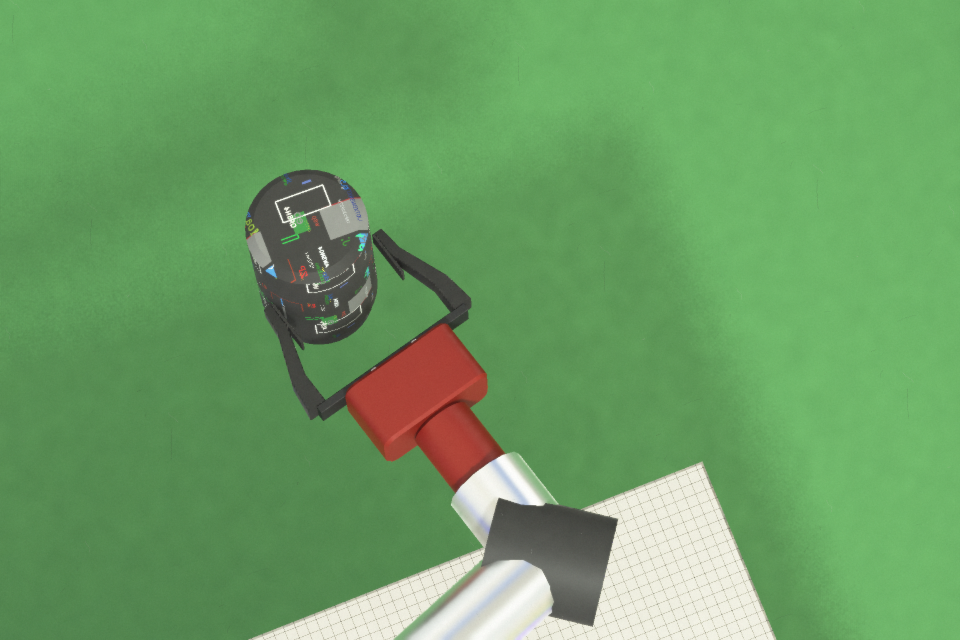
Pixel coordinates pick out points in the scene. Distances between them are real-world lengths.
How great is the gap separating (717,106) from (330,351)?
0.438 meters

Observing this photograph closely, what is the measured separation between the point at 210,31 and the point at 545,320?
42.8 centimetres

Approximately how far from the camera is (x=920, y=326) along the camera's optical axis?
125.26 inches

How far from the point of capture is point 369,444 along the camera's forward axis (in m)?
3.159

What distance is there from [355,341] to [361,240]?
2.915 ft

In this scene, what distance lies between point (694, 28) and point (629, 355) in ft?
1.073

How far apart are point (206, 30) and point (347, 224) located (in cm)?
99.0

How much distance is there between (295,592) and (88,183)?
0.440 metres

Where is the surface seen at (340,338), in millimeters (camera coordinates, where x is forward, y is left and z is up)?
(2408, 99, -13)

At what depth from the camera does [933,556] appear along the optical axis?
3.134 metres

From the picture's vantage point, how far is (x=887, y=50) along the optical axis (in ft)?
10.634

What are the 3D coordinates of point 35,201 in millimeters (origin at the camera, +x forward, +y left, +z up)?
(3211, 421, 112)

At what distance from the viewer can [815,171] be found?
3.215m

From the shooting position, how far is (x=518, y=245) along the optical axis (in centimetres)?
320.0

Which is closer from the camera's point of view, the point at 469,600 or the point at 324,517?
the point at 469,600

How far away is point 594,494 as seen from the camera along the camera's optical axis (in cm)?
314.8

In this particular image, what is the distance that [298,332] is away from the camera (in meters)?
2.383

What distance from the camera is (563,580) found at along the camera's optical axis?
2.246 m

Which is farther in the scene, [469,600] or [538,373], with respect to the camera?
[538,373]

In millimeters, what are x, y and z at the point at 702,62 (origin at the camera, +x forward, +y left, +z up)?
(3239, -213, 246)
